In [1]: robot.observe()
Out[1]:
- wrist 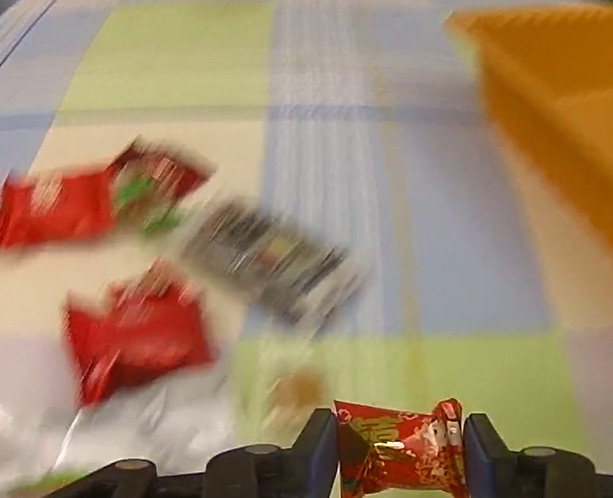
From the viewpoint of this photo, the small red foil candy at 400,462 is 138mm away.
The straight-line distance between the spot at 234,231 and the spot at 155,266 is 41mm.
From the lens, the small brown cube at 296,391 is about 237mm away.
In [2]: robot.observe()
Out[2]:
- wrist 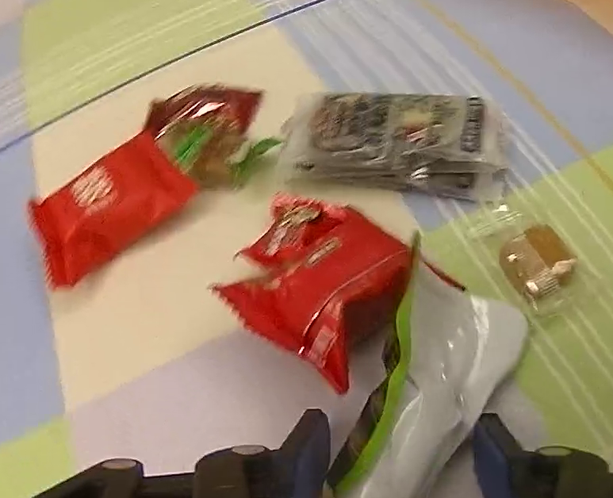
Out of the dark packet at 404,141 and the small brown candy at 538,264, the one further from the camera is the dark packet.
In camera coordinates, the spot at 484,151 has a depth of 202mm.
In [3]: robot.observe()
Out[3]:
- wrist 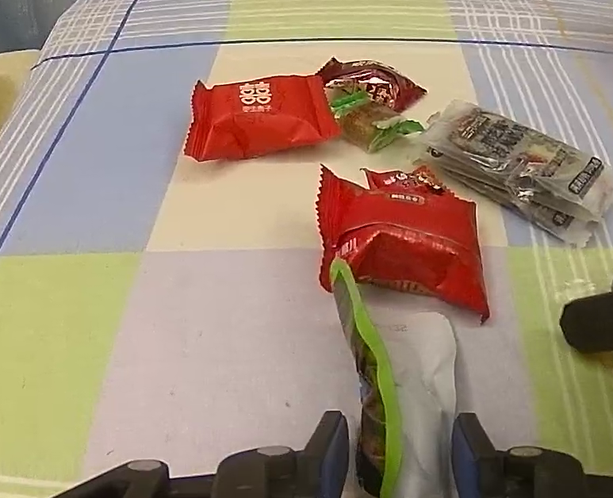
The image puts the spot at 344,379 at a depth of 191mm.
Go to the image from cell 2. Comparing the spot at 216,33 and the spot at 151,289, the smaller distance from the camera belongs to the spot at 151,289.
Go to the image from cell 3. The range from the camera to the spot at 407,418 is 139mm.
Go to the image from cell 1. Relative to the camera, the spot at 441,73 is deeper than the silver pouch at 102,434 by 220mm.
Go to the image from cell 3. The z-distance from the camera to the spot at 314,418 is 182mm.
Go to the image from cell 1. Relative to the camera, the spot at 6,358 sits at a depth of 247mm.
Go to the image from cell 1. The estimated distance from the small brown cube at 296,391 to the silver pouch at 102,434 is 81mm.
